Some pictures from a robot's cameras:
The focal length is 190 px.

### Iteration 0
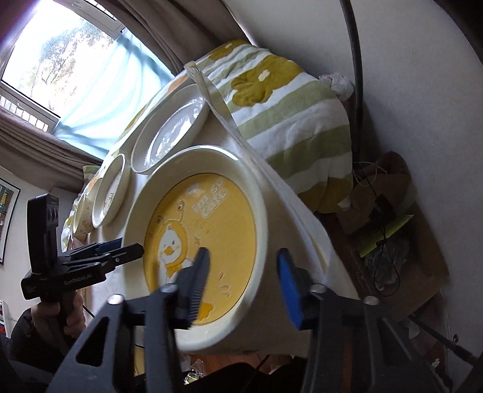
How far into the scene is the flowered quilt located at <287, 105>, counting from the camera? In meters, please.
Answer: 0.429
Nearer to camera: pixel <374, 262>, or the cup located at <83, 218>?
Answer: cup located at <83, 218>

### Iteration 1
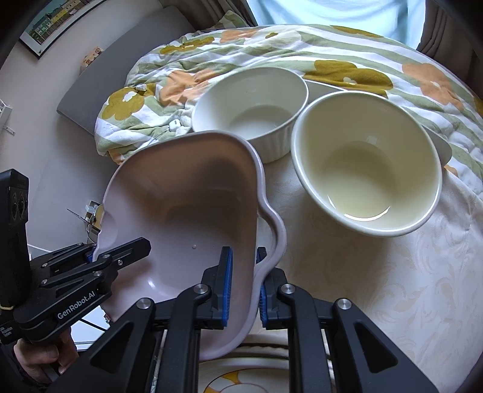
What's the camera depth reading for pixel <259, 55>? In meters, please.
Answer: 0.552
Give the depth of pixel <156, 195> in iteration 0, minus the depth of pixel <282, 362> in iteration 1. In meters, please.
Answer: 0.141
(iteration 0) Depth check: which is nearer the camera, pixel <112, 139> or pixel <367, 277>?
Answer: pixel <367, 277>
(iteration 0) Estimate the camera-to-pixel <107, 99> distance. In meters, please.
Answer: 1.018
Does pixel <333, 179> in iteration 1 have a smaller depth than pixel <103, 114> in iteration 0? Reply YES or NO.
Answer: YES.
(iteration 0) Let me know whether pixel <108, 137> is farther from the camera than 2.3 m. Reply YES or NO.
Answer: NO.
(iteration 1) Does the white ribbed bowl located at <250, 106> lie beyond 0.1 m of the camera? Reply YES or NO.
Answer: YES.
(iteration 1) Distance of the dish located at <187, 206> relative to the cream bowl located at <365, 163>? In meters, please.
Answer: 0.174
